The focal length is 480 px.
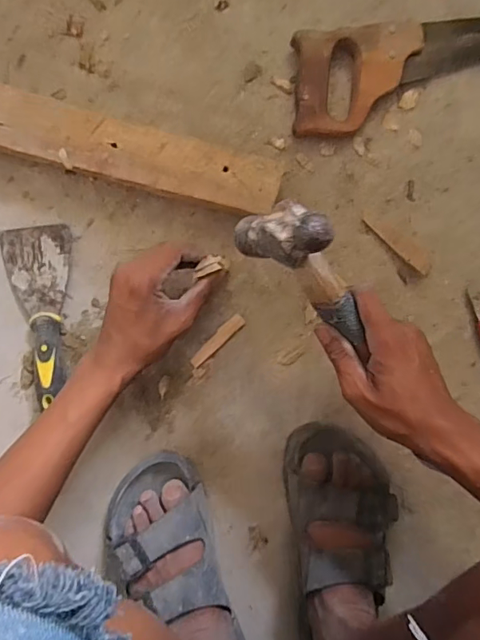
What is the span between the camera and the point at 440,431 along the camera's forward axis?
1.174 ft

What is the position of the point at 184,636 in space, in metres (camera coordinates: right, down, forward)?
(-0.050, 0.289, 0.447)

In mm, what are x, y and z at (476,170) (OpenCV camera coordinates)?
(269, -170, 530)

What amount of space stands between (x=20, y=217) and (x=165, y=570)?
38.9cm

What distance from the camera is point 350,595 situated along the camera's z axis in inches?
18.59

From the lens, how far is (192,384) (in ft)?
1.714

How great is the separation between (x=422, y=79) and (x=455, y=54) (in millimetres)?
47

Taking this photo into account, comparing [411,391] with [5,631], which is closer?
[5,631]

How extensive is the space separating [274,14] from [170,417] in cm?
44.7

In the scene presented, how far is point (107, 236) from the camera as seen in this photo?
515mm

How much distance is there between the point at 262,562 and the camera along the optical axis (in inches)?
21.45

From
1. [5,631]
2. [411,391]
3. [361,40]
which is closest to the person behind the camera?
[5,631]

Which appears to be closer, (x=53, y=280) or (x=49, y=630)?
(x=49, y=630)

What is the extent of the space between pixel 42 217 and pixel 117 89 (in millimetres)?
156

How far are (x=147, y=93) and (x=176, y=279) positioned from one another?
0.200 metres

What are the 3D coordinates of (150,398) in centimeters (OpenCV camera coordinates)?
(-9.5, 8.4, 52.1)

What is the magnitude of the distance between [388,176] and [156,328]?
308 millimetres

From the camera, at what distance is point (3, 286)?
50.8 cm

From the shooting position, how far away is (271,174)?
0.479 metres

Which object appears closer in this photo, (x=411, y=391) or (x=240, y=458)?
(x=411, y=391)

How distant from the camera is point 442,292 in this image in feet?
1.768

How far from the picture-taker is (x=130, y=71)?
0.505 m

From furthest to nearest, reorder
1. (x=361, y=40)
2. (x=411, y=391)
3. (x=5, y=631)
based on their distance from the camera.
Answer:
(x=361, y=40) → (x=411, y=391) → (x=5, y=631)
